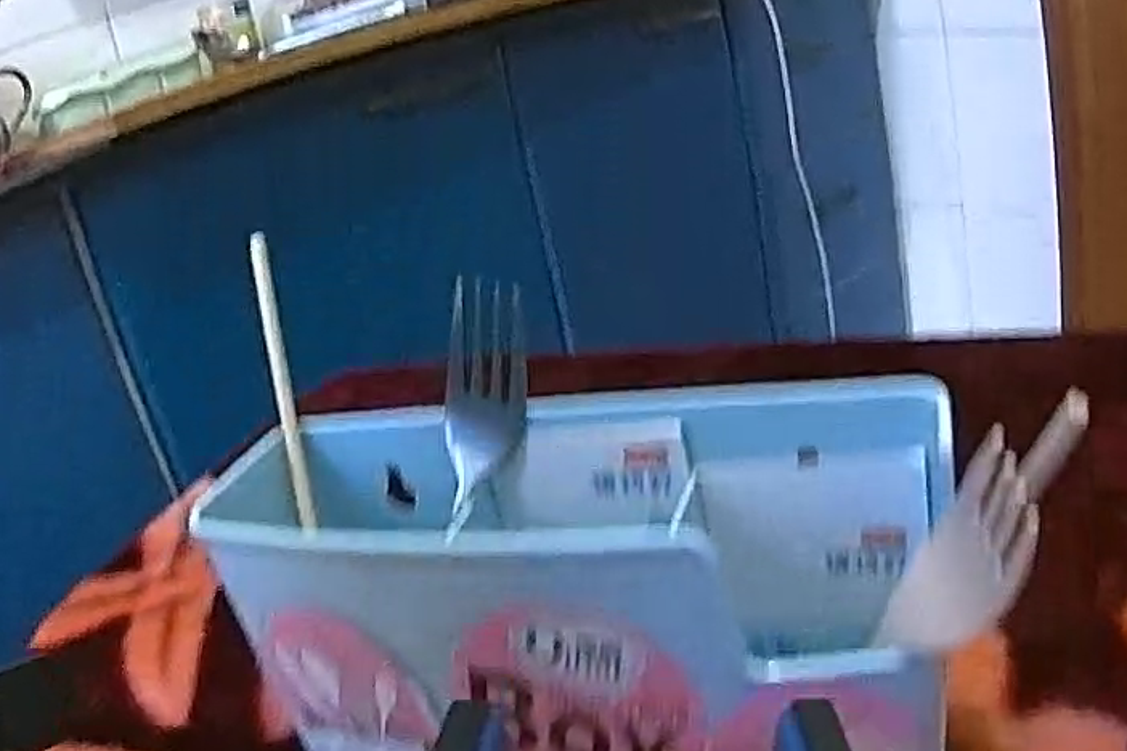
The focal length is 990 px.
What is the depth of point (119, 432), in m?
0.734
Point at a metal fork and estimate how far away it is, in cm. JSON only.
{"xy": [490, 374], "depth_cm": 25.9}
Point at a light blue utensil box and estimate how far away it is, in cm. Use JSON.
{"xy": [607, 642], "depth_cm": 21.3}
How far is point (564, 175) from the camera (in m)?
1.035
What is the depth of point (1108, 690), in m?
0.267
